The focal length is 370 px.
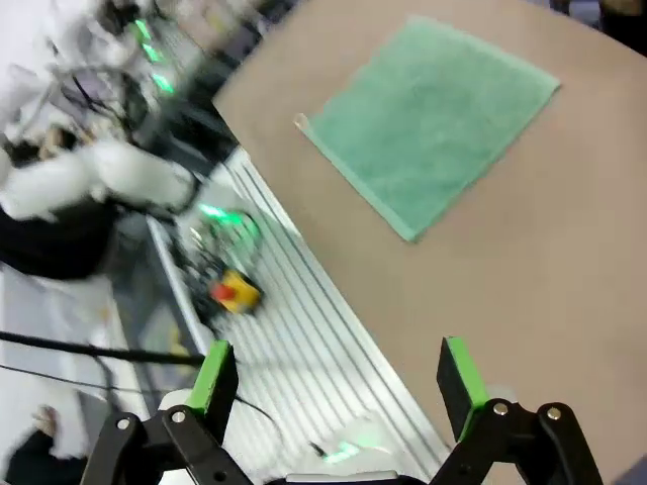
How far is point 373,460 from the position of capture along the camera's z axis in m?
0.538

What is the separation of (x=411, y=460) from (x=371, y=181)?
0.477 metres

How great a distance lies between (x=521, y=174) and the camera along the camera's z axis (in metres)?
0.434

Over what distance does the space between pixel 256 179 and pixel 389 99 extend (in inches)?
18.92

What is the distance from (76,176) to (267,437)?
705mm

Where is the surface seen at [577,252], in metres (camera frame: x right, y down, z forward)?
(0.305, 0.005, 0.369)

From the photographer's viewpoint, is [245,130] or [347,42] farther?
[245,130]

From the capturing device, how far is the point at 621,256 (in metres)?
0.333

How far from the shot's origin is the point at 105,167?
69.6cm

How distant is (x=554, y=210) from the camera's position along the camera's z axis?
39.7 cm

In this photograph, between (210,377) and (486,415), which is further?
(210,377)

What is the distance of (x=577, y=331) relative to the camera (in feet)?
1.140

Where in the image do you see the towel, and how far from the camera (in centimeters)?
(435, 120), 53.3 centimeters

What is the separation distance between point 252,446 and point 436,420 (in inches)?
19.74

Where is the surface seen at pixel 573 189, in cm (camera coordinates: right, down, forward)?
(31.5, -7.4, 38.5)

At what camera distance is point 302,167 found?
678 millimetres

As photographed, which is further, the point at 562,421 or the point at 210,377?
the point at 210,377

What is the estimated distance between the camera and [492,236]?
44.0 cm
